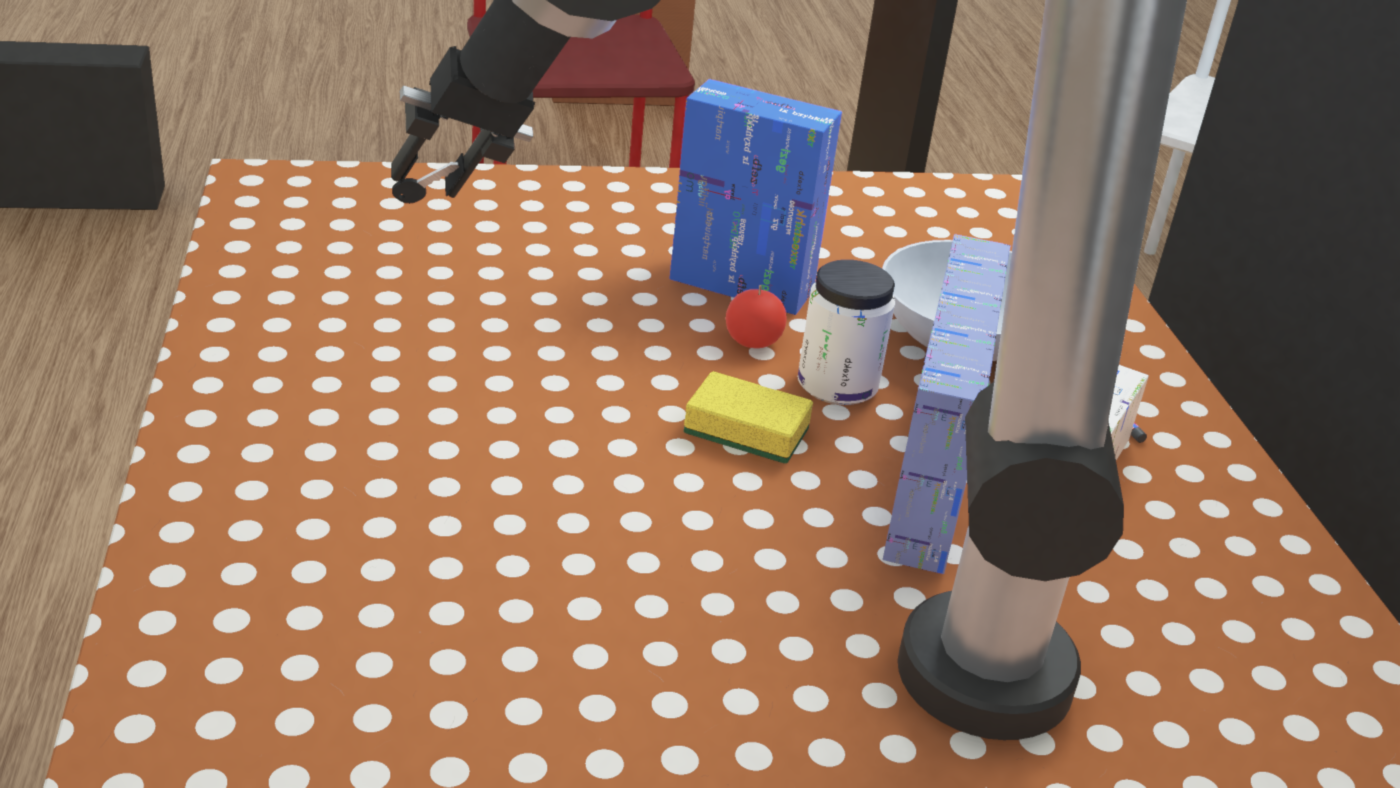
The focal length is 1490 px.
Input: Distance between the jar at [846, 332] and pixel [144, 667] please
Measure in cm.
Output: 67.2cm.
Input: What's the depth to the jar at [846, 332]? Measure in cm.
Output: 138.6cm.
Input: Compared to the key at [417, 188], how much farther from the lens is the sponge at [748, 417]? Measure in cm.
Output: 37.4cm.
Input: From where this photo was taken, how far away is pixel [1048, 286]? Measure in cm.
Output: 91.6cm.
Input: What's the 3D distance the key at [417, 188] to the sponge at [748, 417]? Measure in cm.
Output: 46.5cm.
